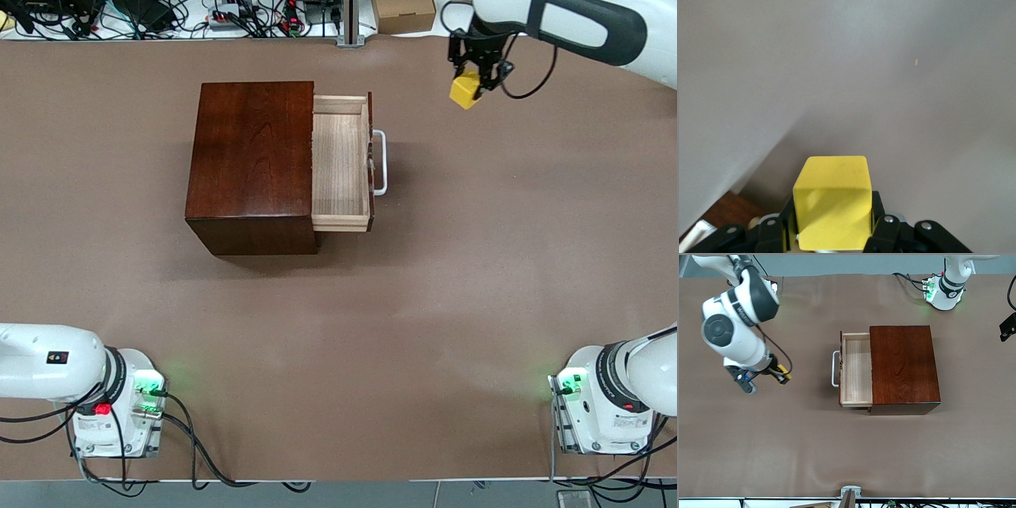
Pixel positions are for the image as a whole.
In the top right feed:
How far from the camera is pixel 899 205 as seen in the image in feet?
1.58

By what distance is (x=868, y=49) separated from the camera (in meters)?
0.40

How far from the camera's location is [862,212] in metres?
0.12

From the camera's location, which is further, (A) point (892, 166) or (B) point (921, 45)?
(A) point (892, 166)

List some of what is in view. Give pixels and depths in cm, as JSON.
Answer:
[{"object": "cube", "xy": [832, 208], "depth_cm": 12.4}]

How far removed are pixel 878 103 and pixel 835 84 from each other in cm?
9.7

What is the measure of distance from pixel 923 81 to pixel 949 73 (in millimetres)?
55

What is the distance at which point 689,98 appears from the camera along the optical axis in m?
0.41

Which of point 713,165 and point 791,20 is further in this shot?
point 713,165

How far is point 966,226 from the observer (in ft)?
1.65

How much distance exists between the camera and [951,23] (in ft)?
1.28

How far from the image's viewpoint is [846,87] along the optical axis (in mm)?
412

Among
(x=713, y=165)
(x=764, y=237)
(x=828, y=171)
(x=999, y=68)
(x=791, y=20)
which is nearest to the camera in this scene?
(x=764, y=237)

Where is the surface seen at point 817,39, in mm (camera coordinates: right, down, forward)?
(-60, -168, 388)

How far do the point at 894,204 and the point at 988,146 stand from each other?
0.813ft

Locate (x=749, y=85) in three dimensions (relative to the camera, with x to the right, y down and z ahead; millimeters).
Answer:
(-198, -84, 404)

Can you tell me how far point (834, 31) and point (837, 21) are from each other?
18mm

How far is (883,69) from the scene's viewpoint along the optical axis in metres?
0.41
